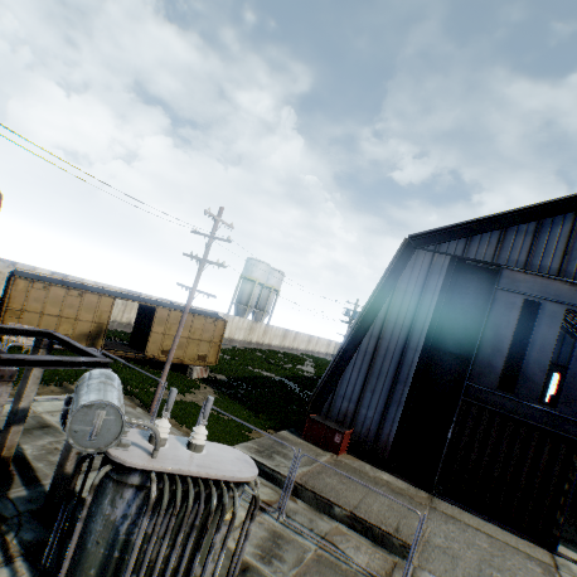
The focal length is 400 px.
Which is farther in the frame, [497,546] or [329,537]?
[497,546]

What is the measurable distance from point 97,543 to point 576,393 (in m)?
17.7

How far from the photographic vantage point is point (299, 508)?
1328 cm

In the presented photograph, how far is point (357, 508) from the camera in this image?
13588 mm

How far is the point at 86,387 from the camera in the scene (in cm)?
647

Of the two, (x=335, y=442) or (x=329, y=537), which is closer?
(x=329, y=537)

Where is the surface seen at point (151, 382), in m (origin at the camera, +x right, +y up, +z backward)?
(-7.66, -5.30, -22.28)

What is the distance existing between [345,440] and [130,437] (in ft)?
44.6

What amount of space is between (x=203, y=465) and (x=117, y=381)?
2.17m

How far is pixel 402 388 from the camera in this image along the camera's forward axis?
19251 millimetres

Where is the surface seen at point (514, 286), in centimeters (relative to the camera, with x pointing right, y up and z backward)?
(994, 4, -1808)

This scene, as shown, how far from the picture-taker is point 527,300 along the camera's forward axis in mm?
18348

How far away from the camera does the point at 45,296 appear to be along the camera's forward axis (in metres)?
21.0

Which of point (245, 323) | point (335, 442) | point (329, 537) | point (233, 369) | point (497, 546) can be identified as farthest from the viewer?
point (245, 323)

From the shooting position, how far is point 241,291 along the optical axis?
64.5 m

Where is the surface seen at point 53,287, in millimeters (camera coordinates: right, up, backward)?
(-12579, -12, -21170)

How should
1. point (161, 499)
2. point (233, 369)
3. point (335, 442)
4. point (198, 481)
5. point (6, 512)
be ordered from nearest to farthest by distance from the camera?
1. point (161, 499)
2. point (198, 481)
3. point (6, 512)
4. point (335, 442)
5. point (233, 369)

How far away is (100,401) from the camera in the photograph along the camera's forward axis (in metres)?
5.85

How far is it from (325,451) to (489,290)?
1064 centimetres

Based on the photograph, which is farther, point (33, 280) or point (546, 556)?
point (33, 280)

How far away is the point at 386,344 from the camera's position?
785 inches

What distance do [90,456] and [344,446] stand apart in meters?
14.3

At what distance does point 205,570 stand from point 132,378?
53.8 feet
